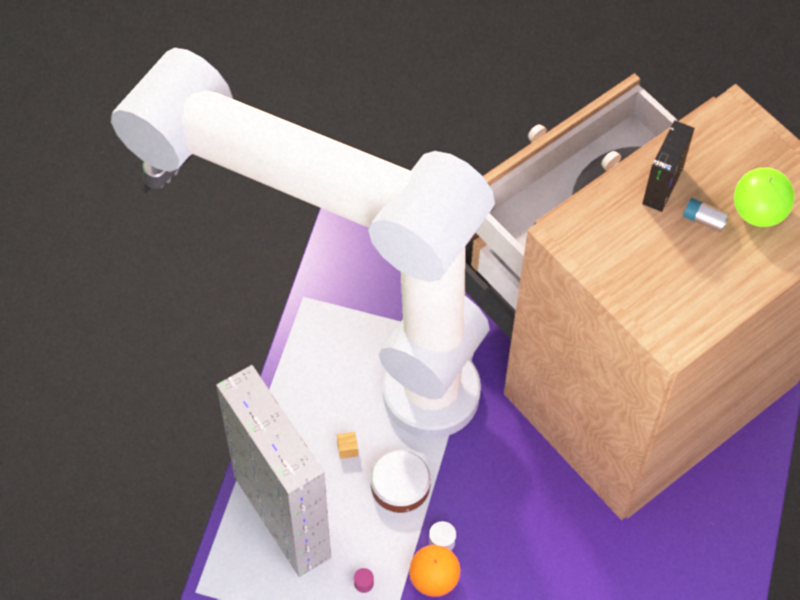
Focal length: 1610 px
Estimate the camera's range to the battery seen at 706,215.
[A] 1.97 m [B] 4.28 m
A

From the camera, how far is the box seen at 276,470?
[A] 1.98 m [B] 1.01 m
A

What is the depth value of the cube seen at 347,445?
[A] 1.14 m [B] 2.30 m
B

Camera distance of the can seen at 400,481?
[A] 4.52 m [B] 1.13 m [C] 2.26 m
C

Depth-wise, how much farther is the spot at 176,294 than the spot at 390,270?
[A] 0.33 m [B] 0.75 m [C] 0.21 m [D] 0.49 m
B

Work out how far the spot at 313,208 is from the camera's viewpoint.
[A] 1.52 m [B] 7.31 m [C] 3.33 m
C

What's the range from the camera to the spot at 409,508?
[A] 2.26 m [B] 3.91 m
A

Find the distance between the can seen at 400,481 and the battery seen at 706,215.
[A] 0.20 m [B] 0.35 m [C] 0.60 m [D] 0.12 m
C

